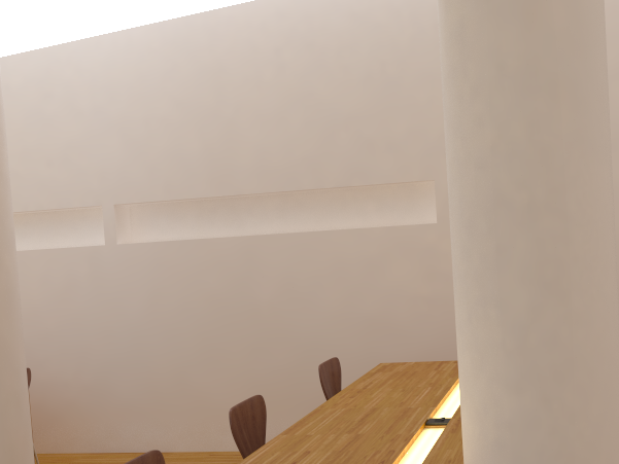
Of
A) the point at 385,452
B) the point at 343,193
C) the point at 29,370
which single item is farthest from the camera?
the point at 343,193

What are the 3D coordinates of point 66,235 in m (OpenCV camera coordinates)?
(-1.67, 0.03, 6.43)

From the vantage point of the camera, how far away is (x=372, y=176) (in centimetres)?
559

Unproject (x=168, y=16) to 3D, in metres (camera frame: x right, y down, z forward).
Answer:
(-0.90, -1.39, 6.09)

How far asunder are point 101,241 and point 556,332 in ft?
15.2

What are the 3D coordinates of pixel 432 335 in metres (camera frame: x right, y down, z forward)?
(0.74, 0.63, 5.49)

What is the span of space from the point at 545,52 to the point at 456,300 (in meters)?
0.66

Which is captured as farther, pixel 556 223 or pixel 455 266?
pixel 455 266

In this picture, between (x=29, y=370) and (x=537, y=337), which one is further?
(x=29, y=370)

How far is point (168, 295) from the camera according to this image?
598 centimetres

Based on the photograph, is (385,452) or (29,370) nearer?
(385,452)

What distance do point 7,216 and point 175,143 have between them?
174 centimetres

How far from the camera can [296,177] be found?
5732mm

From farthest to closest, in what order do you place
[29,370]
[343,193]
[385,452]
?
[343,193] > [29,370] > [385,452]

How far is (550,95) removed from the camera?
2182 millimetres

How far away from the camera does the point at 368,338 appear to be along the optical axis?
561cm

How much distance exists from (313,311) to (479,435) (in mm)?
3447

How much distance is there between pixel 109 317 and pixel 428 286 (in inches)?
84.2

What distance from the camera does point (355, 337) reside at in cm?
563

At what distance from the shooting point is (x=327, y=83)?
5.67 metres

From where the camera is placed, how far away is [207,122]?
5895 millimetres

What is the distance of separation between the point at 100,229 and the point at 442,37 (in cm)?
438

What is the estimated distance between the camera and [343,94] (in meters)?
5.64
